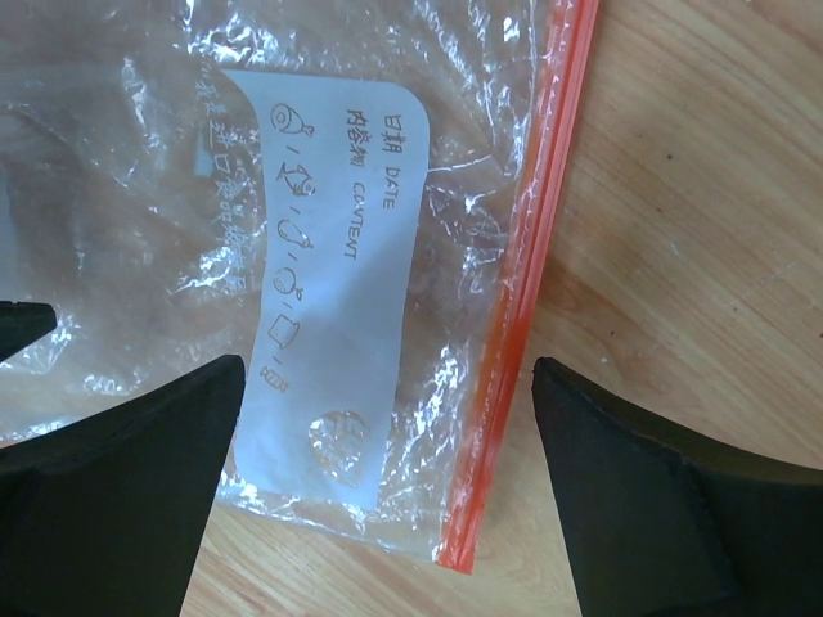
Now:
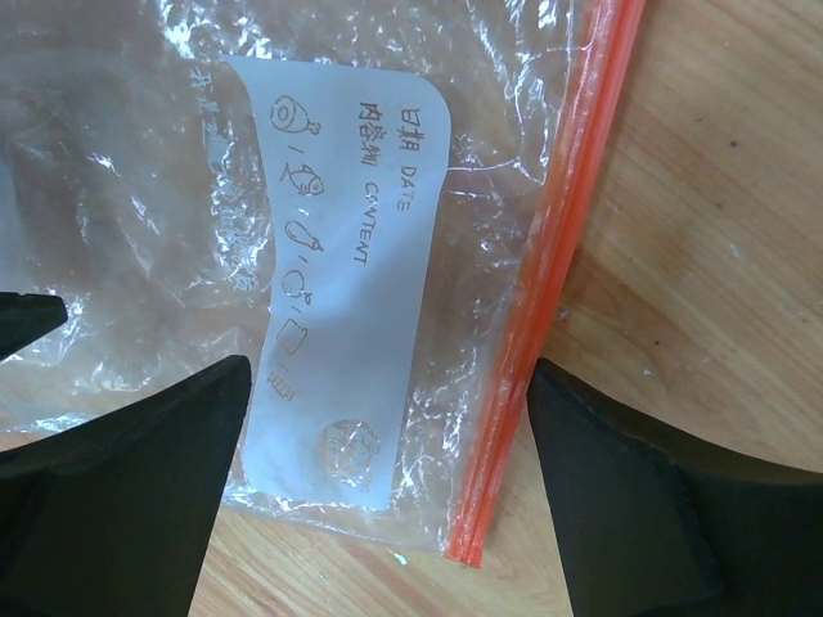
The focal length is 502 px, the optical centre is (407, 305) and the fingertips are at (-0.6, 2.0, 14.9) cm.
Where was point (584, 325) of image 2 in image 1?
[548, 320]
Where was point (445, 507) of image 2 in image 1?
[436, 506]
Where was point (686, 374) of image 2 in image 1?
[637, 361]
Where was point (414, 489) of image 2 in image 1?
[403, 487]
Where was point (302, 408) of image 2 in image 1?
[295, 399]
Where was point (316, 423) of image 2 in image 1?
[308, 414]
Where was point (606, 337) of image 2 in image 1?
[567, 330]
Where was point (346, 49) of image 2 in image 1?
[333, 63]
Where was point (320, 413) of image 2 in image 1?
[312, 404]
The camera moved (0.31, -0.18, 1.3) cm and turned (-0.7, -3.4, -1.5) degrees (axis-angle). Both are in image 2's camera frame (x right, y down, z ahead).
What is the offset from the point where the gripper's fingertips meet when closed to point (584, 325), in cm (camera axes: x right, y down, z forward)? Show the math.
Same point in image 1: (548, 320)
Lens distortion: small
Corrected for the turn = (548, 320) rotated by (0.7, 3.4, 1.5) degrees = (580, 318)
Disparity in y = 318 − 325 = -7 px, too small to triangulate
Depth ≈ 14.4 cm
Right of the camera = (x − centre x) × depth ÷ focal length = (584 − 407) × 14.4 ÷ 502 = 5.1 cm
Down from the camera = (y − centre y) × depth ÷ focal length = (325 − 305) × 14.4 ÷ 502 = 0.6 cm
From the fingertips = (right, down, depth) − fingertips = (5.1, 0.6, 14.4) − (-0.6, 2.0, 14.9) = (5.7, -1.4, -0.5) cm
Between the fingers? no
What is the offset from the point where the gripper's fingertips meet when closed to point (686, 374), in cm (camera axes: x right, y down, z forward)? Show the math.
Same point in image 1: (637, 361)
Lens distortion: small
Corrected for the turn = (637, 361) rotated by (0.7, 3.4, 1.5) degrees = (672, 363)
Disparity in x = 672 − 686 = -14 px
Pixels from centre = 672 − 407 = 265 px
Depth = (focal length × move right − pixels from centre × move ahead) ÷ disparity = (502 × 0.31 − 265 × 1.3) ÷ (-14) = (155.62 − 344.5) ÷ (-14) = -188.88 ÷ (-14) = 13.5 cm
Right of the camera = (x − centre x) × depth ÷ focal length = (686 − 407) × 13.5 ÷ 502 = 7.5 cm
Down from the camera = (y − centre y) × depth ÷ focal length = (374 − 305) × 13.5 ÷ 502 = 1.9 cm
From the fingertips = (right, down, depth) − fingertips = (7.5, 1.9, 13.5) − (-0.6, 2.0, 14.9) = (8.1, -0.1, -1.4) cm
Between the fingers? no
